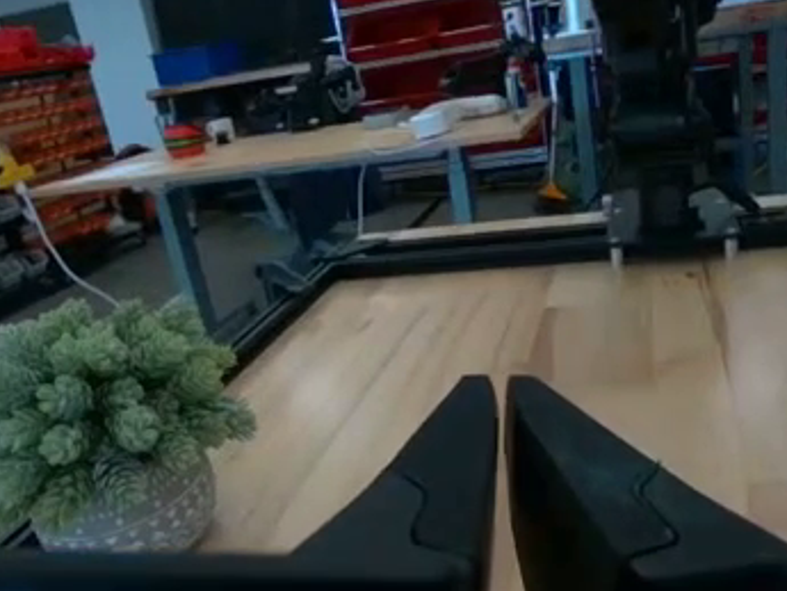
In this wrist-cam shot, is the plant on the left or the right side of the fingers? left
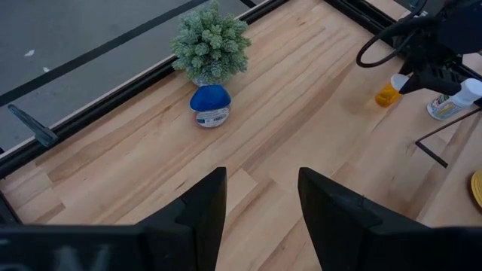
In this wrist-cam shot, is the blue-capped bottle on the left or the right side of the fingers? left
